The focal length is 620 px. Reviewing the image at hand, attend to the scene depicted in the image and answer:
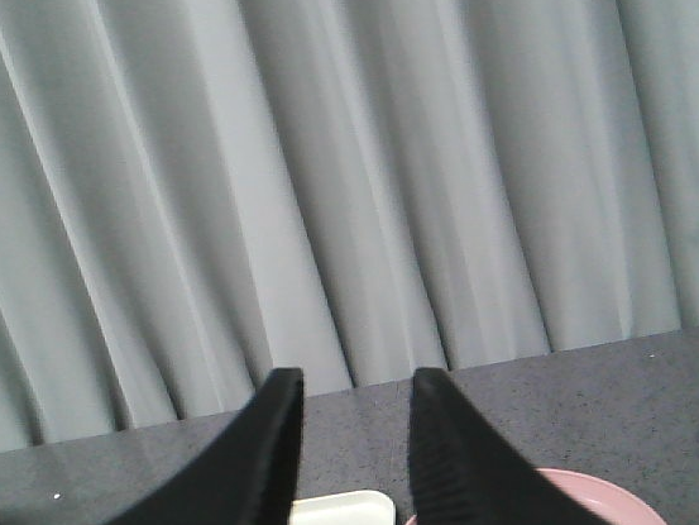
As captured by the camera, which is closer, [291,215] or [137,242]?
[291,215]

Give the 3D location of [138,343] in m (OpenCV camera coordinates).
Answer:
(-0.283, 0.109, 0.852)

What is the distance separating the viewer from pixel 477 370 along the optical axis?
0.795 meters

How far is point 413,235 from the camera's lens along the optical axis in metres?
0.776

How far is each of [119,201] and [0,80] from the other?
199 mm

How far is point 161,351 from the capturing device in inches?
34.32

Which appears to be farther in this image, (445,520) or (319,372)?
(319,372)

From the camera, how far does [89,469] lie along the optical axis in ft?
2.630

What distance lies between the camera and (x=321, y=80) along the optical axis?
0.732 m

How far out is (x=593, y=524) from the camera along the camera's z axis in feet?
0.230

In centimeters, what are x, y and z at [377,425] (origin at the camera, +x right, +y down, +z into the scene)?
(3.2, 18.8, 72.3)

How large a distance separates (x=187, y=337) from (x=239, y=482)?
2.652 ft

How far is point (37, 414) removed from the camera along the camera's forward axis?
93.0 centimetres

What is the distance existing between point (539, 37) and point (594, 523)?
0.703 meters

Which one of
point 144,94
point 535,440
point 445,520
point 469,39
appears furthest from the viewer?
point 144,94

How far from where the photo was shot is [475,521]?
7.1 centimetres

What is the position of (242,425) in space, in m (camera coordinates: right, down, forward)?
(-0.016, 0.024, 0.093)

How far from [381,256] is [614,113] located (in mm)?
314

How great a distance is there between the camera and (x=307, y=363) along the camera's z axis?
32.62 inches

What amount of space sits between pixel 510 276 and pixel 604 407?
19.1 cm

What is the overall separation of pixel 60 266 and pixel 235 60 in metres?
0.374

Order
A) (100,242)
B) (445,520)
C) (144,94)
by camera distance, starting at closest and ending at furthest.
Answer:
(445,520) < (144,94) < (100,242)

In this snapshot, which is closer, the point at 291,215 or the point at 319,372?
the point at 291,215
